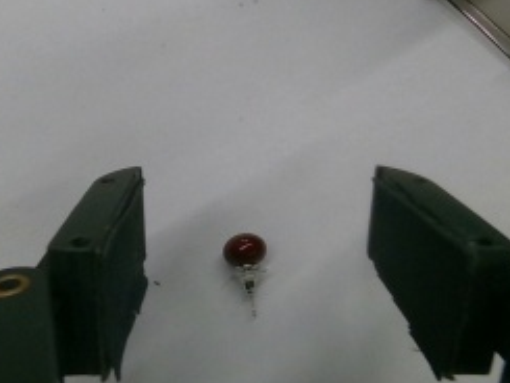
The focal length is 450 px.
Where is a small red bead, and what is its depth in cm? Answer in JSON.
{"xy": [244, 246], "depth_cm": 12.0}
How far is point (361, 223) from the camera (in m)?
0.133
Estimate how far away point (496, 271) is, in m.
0.064
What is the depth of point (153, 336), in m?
0.117
